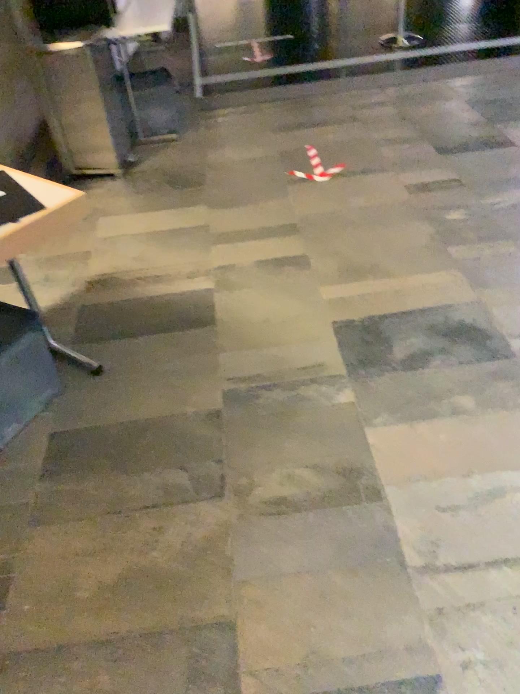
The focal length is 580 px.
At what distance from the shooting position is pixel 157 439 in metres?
1.92

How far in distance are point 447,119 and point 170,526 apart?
3.39 m

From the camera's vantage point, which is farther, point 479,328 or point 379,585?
point 479,328

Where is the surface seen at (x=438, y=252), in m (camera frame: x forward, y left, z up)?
(2.62, -0.82, 0.40)

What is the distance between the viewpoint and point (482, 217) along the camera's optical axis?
287cm

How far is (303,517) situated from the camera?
5.37ft

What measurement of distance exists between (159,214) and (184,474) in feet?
5.88

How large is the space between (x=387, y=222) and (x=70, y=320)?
1.59 m

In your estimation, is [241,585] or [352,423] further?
[352,423]

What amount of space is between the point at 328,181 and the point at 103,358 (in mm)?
1720

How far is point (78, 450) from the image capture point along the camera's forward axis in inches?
75.6

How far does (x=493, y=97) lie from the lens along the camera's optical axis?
428 centimetres

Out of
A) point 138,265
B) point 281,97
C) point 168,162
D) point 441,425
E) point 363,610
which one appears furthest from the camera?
point 281,97

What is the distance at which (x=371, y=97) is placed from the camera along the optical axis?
4387mm

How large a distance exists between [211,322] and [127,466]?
75cm

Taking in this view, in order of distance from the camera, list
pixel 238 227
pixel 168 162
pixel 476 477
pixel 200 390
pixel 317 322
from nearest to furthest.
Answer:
pixel 476 477, pixel 200 390, pixel 317 322, pixel 238 227, pixel 168 162

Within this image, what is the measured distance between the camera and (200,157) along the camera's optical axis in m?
3.74

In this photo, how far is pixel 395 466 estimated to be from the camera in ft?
5.70

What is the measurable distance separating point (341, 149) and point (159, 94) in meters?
1.38

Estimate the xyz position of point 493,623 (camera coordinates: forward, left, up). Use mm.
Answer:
(1367, -556, -674)

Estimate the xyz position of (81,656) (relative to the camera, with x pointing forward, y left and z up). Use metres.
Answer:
(1.40, 0.43, -0.77)

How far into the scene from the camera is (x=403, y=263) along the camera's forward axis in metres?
2.58
